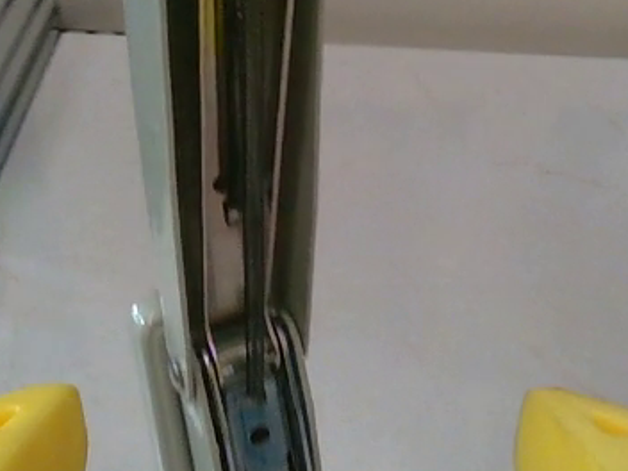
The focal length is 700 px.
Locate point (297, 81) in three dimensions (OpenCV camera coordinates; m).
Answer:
(-0.002, -0.022, 0.100)

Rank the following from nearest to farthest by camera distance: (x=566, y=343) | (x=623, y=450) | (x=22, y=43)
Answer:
(x=623, y=450)
(x=566, y=343)
(x=22, y=43)

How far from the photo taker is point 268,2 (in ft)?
0.297

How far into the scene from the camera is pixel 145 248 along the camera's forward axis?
19.18 inches

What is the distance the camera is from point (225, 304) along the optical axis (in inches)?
4.61

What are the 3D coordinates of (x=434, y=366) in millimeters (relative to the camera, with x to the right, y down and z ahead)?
(74, 80, 443)

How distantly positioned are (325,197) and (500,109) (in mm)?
213

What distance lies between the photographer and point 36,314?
0.441m

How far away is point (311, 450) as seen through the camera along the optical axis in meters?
0.131

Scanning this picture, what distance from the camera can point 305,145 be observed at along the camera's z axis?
0.344 feet

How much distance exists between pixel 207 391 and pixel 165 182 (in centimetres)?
4.0

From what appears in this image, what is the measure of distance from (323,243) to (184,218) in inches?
15.84

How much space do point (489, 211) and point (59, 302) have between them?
0.320m

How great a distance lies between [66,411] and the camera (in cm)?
8.9

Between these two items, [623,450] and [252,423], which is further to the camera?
[252,423]

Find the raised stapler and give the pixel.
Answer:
(143, 99)

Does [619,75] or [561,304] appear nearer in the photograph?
[561,304]

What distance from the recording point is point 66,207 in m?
0.508
